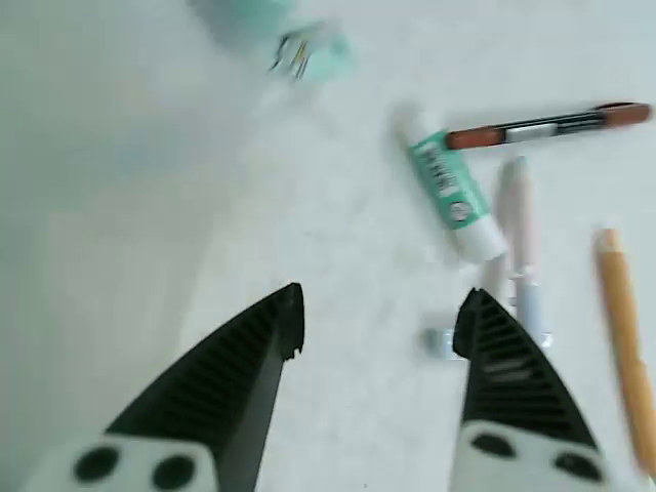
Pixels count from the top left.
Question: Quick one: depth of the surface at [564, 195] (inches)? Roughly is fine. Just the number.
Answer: 10

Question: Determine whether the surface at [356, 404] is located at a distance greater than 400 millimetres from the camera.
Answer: Nope

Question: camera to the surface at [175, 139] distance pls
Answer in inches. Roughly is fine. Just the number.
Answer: 9

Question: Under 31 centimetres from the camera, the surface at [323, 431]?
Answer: Yep

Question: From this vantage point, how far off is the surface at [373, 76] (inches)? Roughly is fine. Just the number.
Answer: 10

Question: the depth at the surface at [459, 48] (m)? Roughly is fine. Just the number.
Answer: 0.26

